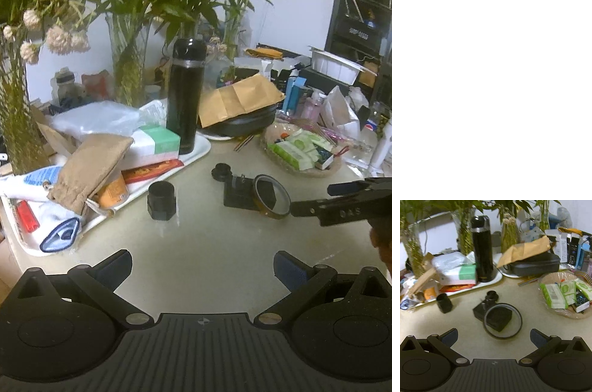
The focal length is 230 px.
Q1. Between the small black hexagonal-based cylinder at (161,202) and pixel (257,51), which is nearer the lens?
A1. The small black hexagonal-based cylinder at (161,202).

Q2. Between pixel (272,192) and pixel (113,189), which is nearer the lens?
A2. Pixel (113,189).

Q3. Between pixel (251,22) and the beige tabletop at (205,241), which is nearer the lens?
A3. The beige tabletop at (205,241).

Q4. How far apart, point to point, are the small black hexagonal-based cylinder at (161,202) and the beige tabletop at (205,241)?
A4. About 84 mm.

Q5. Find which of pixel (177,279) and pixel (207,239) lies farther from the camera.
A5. It's pixel (207,239).

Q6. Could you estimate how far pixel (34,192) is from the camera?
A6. I'd estimate 302 mm.

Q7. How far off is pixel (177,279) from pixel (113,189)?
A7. That's roughly 156 mm.

